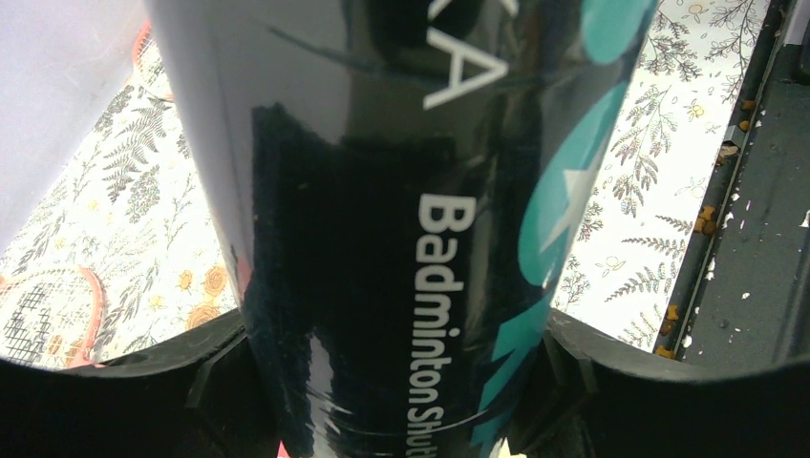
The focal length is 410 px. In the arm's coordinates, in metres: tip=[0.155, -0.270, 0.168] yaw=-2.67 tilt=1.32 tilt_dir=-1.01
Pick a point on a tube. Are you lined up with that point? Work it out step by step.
Tube: pixel (397, 121)
Spot straight below the gripper: (478, 349)
Error right in the image ~ 0.036 m, ignoring height (the point only appears left of the landing spot because of the viewpoint)
Error up in the image ~ -0.013 m, ignoring height (the point only appears above the landing spot because of the viewpoint)
Image right, in the arm's axes = (cos(yaw), sin(yaw)) = (cos(-2.67), sin(-2.67)) = (-0.891, -0.454)
Image up, in the arm's axes = (-sin(yaw), cos(yaw)) = (0.454, -0.891)
Move = error right * image right + error up * image up = 0.036 * (-0.891, -0.454) + (-0.013) * (0.454, -0.891) = (-0.038, -0.005) m
New position = tip + move = (0.155, -0.270) + (-0.038, -0.005) = (0.117, -0.275) m
Distance to move = sqrt((-0.038)**2 + (-0.005)**2) = 0.038 m
Lined up (within 0.02 m)? 0.038 >= 0.02, so no
